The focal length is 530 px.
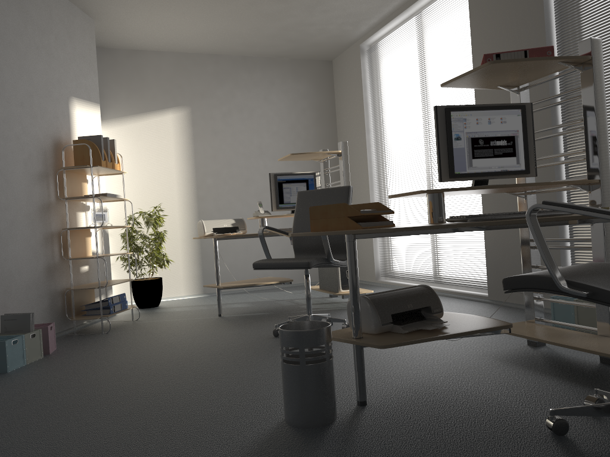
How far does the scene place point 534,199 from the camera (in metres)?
2.96

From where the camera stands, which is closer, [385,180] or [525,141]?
[525,141]

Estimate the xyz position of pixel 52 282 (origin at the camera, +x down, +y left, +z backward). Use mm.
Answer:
(444, 2061, -4305)

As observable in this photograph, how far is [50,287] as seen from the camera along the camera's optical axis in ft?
14.1

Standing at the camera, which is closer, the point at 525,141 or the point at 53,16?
the point at 525,141

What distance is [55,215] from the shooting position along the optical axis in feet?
14.5

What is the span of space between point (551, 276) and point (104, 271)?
422 centimetres

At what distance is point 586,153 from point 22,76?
3.96 meters

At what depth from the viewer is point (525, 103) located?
2.66 meters

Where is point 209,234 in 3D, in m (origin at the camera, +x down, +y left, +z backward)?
(0.05, 0.88, -4.89)

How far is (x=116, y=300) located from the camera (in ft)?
15.0

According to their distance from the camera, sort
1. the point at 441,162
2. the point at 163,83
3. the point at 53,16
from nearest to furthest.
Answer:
1. the point at 441,162
2. the point at 53,16
3. the point at 163,83

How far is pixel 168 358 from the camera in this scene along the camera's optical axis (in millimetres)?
3278

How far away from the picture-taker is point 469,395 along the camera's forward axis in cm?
223

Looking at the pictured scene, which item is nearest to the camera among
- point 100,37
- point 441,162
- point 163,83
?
point 441,162

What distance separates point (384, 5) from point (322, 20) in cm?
70

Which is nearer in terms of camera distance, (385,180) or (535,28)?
(535,28)

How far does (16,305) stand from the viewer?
3847 mm

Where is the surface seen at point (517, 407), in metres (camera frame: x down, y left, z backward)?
(0.70, -0.83, -2.06)

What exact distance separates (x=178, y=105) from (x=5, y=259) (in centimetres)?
322

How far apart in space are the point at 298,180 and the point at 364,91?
188 centimetres

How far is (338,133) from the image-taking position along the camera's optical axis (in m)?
7.15

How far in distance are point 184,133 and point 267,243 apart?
5.56ft
